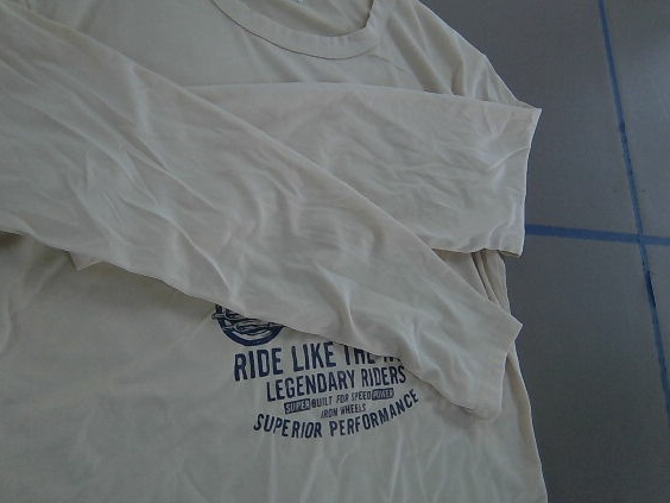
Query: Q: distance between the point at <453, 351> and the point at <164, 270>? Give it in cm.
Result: Around 22.9 centimeters, point to point.
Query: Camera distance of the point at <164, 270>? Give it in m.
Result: Somewhere near 0.326 meters.
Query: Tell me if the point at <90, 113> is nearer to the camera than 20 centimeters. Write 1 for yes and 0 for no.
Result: 0
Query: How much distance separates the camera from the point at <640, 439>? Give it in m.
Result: Around 0.549 meters.
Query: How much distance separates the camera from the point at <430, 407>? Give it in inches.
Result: Approximately 16.4 inches.
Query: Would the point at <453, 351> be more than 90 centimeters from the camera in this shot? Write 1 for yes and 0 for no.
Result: 0
